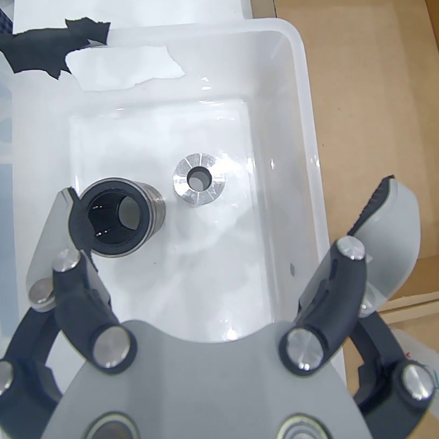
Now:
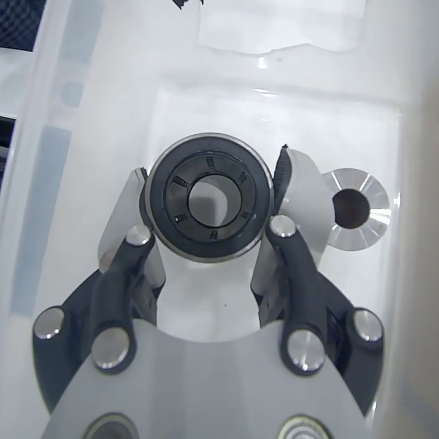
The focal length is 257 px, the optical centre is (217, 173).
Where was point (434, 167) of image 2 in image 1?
[266, 135]
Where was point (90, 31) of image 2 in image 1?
[2, 109]
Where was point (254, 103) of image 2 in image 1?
[143, 117]
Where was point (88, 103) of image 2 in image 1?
[14, 153]
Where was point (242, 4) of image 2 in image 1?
[97, 68]
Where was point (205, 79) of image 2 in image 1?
[102, 108]
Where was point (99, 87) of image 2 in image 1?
[18, 140]
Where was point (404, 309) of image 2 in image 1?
[273, 233]
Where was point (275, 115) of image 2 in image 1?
[160, 122]
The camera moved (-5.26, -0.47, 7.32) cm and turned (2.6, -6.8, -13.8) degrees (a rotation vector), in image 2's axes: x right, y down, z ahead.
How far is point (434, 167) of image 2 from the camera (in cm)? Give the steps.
In image 1: (266, 135)
Lens distortion: too large to triangulate
Depth by eye ≈ 13.9 cm
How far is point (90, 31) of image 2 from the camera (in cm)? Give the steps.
In image 1: (2, 109)
Lens distortion: too large to triangulate
Depth by eye ≈ 10.2 cm
